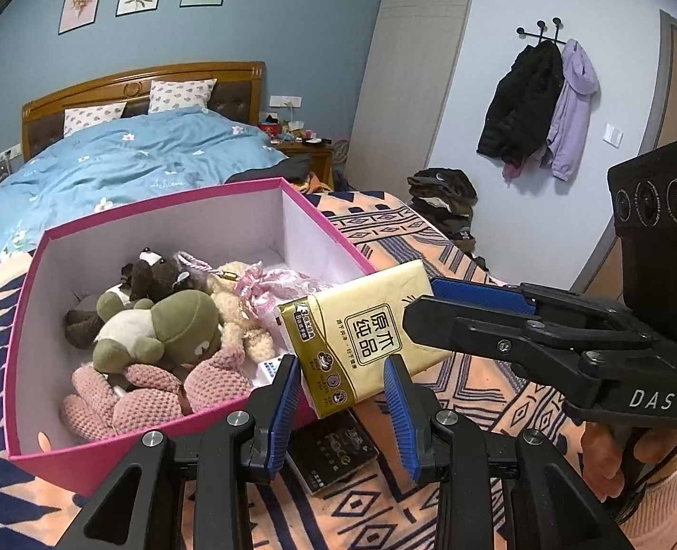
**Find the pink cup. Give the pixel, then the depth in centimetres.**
Can't see any pink cup.

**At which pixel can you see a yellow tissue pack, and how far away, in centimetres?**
(x=367, y=334), 13cm

